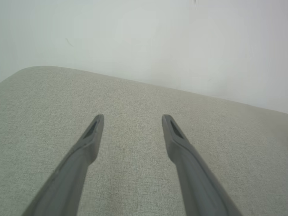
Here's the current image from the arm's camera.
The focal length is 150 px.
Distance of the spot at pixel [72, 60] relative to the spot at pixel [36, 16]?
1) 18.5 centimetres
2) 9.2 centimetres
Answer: 1) 18.5 centimetres
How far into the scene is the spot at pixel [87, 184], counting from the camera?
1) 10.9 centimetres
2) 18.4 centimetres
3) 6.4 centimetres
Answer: 2) 18.4 centimetres
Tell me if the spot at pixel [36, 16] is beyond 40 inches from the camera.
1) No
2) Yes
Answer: 1) No
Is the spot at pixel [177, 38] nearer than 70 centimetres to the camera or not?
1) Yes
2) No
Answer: 1) Yes
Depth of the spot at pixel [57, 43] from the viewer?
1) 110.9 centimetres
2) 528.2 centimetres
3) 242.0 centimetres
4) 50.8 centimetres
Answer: 4) 50.8 centimetres
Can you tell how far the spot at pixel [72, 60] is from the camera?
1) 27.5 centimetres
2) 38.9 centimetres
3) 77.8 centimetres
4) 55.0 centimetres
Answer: 4) 55.0 centimetres
